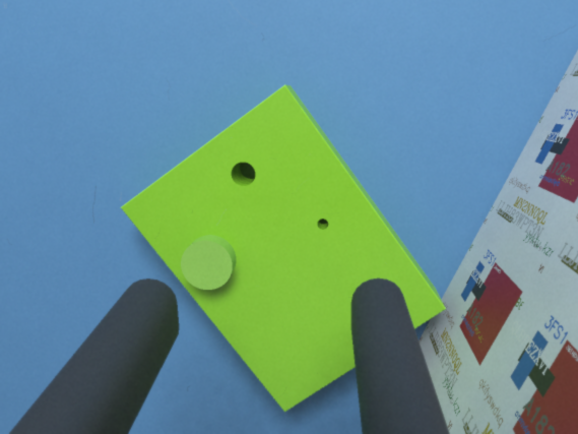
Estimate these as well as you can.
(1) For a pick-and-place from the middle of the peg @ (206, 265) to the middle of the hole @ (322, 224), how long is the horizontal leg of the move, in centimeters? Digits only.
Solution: 4.5
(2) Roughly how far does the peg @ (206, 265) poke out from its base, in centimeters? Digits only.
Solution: 0.7
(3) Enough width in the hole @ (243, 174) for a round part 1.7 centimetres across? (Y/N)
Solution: N
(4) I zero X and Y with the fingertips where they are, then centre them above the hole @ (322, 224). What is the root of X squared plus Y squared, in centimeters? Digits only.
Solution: 1.6
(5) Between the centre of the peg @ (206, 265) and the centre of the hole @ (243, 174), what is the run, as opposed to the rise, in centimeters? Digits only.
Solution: 3.6
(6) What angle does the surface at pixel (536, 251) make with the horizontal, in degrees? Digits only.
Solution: 90
